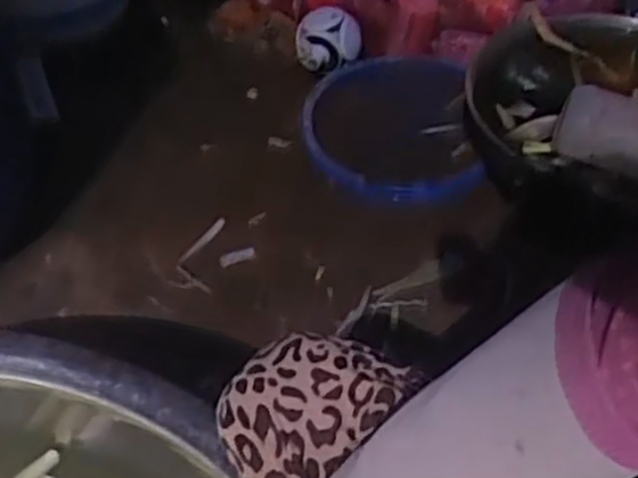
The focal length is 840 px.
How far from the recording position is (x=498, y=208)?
44.20 inches

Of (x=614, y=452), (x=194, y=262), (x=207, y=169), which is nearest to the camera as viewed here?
(x=614, y=452)

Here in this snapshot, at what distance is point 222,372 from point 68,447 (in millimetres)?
251

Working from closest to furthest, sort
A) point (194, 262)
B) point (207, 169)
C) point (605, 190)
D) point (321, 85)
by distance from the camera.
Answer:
point (605, 190), point (194, 262), point (207, 169), point (321, 85)

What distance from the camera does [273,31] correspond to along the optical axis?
4.419 feet

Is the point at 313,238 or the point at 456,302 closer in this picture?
the point at 456,302

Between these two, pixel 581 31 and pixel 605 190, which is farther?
pixel 581 31

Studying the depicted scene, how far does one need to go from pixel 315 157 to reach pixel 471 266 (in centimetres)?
29.1

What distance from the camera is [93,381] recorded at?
0.659 m

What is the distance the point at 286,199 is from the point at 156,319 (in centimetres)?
24.8

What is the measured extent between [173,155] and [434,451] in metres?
0.870

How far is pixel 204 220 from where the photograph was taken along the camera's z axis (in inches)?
43.14

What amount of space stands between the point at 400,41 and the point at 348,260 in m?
0.407

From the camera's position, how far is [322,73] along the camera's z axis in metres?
1.286

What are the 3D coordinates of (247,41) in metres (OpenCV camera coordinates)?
(-0.113, -0.314, 1.344)

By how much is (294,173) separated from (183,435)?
593mm

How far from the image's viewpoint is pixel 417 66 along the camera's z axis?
1301mm

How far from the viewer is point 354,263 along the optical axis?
42.34 inches

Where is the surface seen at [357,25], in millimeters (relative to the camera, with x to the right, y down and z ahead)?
(58, -322, 1274)

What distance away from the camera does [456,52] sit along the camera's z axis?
1291 mm

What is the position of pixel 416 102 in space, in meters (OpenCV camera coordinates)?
(0.149, -0.208, 1.290)

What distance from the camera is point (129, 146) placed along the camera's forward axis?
1154 millimetres
